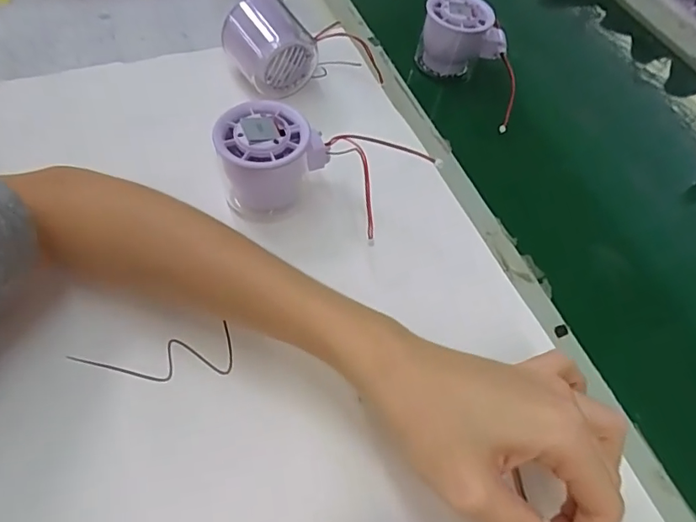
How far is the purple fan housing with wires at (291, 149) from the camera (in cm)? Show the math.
Opposite edges: (251, 100), (434, 163)
Actual size ≈ 12.3 cm
Size in pixels = √((434 - 251)² + (163 - 100)²) = 194 px
Focal length ≈ 500 px
Distance = focal length × actual size / size in pixels = 500 × 12.3 / 194 = 31.7 cm
